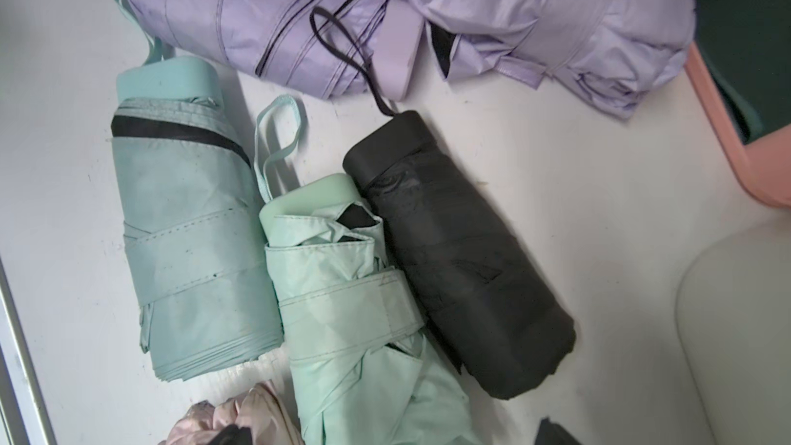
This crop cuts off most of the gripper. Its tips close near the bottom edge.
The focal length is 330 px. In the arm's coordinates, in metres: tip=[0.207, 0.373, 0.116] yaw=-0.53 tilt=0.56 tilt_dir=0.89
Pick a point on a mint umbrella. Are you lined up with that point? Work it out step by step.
Mint umbrella: pixel (362, 318)
Where the gripper would land: (381, 384)
Gap right in the image ≈ -0.009 m
Gap up in the image ≈ 0.027 m
Image right, in the arm's axes = (cos(yaw), sin(yaw)) = (cos(-0.53), sin(-0.53)) = (0.863, -0.506)
Image up, in the arm's axes = (-sin(yaw), cos(yaw)) = (0.506, 0.863)
Move = gap right · image right + gap up · image up = -0.009 · (0.863, -0.506) + 0.027 · (0.506, 0.863) = (0.006, 0.028) m
Goal = tip + move = (0.207, 0.373) + (0.006, 0.028) = (0.213, 0.401) m
Distance to move = √(0.006² + 0.028²) = 0.029 m
Lined up (within 0.02 m)? 0.029 ≥ 0.02, so no
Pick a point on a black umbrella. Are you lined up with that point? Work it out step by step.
Black umbrella: pixel (458, 279)
Where the gripper would land: (381, 384)
Gap right in the image ≈ 0.042 m
Gap up in the image ≈ 0.045 m
Image right, in the arm's axes = (cos(yaw), sin(yaw)) = (cos(-0.53), sin(-0.53)) = (0.863, -0.506)
Image up, in the arm's axes = (-sin(yaw), cos(yaw)) = (0.506, 0.863)
Move = gap right · image right + gap up · image up = 0.042 · (0.863, -0.506) + 0.045 · (0.506, 0.863) = (0.059, 0.018) m
Goal = tip + move = (0.207, 0.373) + (0.059, 0.018) = (0.266, 0.391) m
Distance to move = √(0.059² + 0.018²) = 0.062 m
Lined up (within 0.02 m)? 0.062 ≥ 0.02, so no
